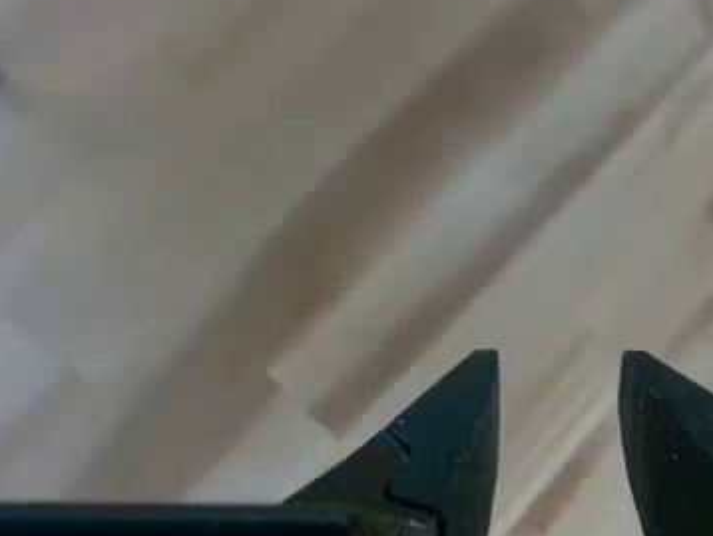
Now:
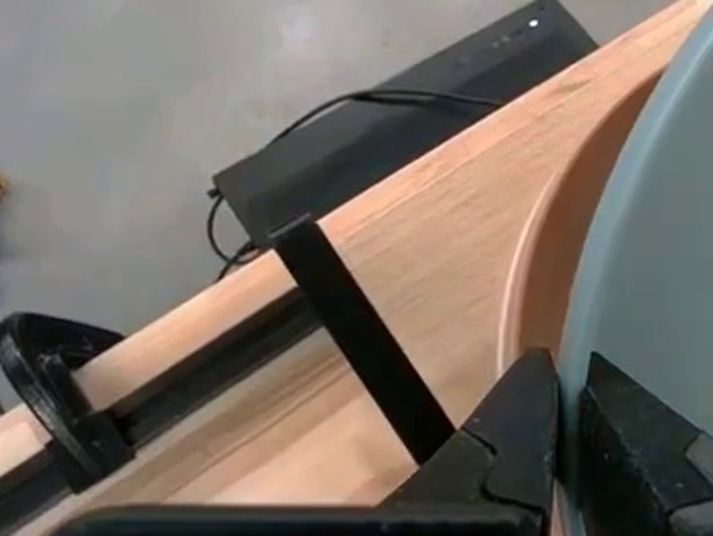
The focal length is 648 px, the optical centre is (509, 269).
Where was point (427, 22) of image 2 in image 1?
out of view
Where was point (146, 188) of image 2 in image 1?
out of view
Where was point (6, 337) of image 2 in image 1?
out of view
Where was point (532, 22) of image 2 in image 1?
out of view
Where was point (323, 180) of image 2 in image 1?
out of view
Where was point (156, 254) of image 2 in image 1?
out of view
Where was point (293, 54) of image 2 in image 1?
out of view
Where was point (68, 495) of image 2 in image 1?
out of view
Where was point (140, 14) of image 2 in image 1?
out of view
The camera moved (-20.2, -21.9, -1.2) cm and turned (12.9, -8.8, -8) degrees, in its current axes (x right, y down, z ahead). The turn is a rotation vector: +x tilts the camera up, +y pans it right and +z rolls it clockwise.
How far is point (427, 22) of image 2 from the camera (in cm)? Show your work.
In image 1: out of view, so can't triangulate
Depth by eye: about 129.7 cm
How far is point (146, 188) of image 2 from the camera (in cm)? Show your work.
In image 1: out of view, so can't triangulate
Depth by eye: about 114.0 cm
